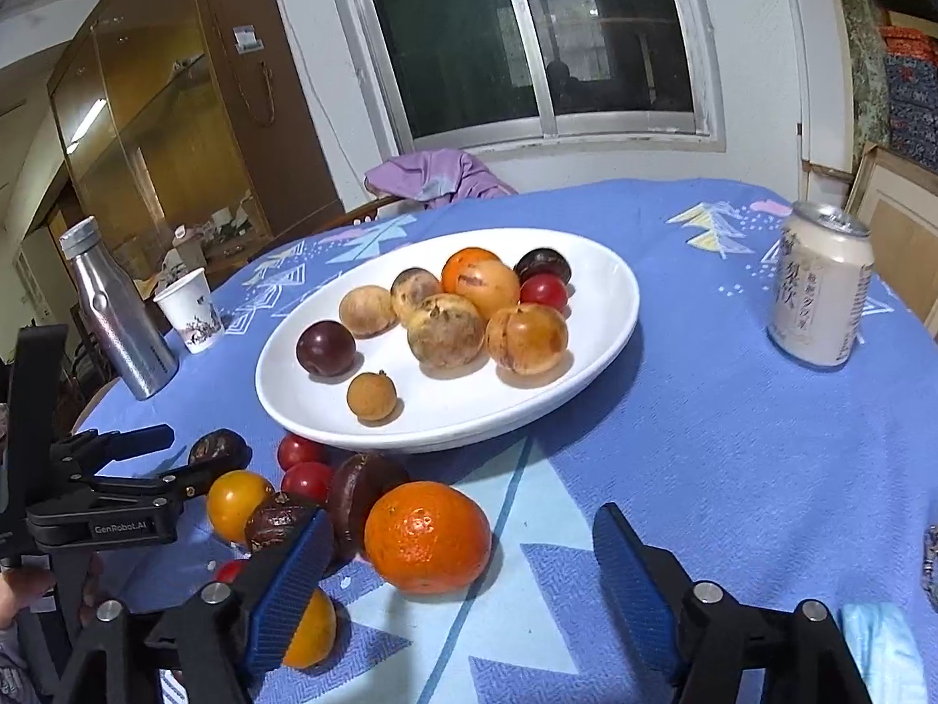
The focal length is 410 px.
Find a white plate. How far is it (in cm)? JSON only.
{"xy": [603, 291], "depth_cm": 25.3}
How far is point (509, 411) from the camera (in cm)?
16.7
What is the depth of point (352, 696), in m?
0.124
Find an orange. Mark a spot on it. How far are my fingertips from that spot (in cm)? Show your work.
Where the fingertips would meet: pixel (467, 515), depth ≈ 12.9 cm
Orange: pixel (426, 535), depth ≈ 13.1 cm
Ahead = object depth − fingertip depth = 13.1 − 12.9 = 0.2 cm
Right of the fingertips ≈ -1.3 cm
Down from the fingertips ≈ 0.8 cm
Distance = √(ahead² + right² + down²) = √(0.2² + (-1.3)² + 0.8²) = 1.5 cm
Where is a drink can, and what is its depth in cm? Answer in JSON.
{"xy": [796, 325], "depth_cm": 18.1}
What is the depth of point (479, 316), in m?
0.238
